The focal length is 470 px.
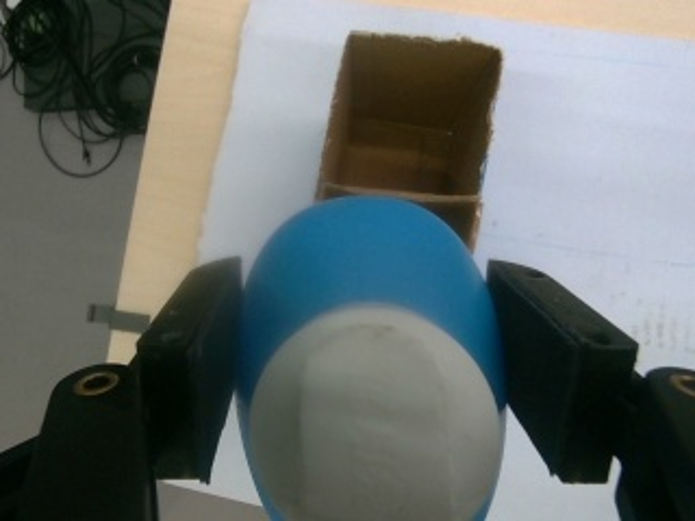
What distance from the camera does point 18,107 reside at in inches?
47.70

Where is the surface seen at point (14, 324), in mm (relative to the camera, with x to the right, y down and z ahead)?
(-878, 169, 1173)

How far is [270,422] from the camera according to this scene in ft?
0.216

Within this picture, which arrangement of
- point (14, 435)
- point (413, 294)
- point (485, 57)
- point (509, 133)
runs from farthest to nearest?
point (14, 435) → point (509, 133) → point (485, 57) → point (413, 294)

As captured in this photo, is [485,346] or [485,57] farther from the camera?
[485,57]

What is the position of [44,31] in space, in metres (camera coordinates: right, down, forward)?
(-0.815, -0.618, 1.201)

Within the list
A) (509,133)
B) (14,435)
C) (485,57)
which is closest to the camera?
(485,57)

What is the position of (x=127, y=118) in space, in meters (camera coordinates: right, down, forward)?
(-0.571, -0.368, 1.176)

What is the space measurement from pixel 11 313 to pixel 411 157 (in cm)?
121.9

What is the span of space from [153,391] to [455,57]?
0.978 feet

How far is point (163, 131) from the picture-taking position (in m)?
0.473

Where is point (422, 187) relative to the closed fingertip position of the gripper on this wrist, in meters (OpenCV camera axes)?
(0.065, -0.074, 0.326)

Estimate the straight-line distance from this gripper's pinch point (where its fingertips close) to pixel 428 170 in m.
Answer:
0.347

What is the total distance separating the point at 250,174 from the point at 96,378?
16.34 inches

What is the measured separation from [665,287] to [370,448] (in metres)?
0.486

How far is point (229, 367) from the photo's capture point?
0.087 metres

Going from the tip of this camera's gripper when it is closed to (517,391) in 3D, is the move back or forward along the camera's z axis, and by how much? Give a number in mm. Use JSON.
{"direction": "back", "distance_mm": 23}

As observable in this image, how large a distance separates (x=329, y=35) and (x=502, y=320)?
447 millimetres

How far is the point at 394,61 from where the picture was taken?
0.321 metres

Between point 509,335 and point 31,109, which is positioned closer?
point 509,335

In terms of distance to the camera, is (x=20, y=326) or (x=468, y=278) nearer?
(x=468, y=278)

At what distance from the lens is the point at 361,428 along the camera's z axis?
6.1cm

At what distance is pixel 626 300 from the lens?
0.451 metres

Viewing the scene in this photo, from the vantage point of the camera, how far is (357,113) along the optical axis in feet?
1.398

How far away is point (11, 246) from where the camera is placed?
1.187 m

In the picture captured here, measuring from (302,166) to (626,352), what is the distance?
415mm

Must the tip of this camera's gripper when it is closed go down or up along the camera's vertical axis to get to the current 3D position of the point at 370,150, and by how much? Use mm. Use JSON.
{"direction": "up", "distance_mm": 109}
